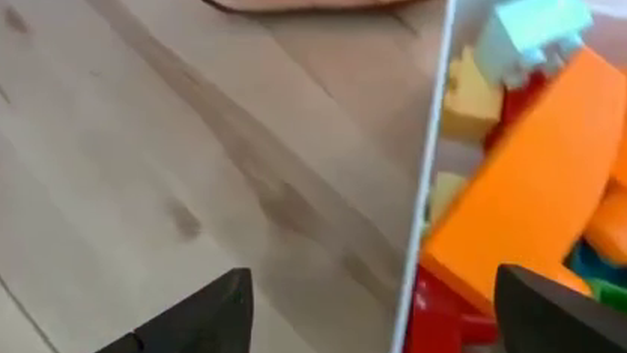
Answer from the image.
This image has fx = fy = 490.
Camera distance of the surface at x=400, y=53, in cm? 25.3cm
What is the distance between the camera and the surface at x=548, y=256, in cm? 15.6cm
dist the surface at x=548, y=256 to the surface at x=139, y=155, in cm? 19.0cm
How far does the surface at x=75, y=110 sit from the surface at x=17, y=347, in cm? 11.7cm
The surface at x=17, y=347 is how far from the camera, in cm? 22.4cm
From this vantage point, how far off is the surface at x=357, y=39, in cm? 25.7cm
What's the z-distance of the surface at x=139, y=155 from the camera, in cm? 24.6cm
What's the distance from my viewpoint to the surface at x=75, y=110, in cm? 25.5cm
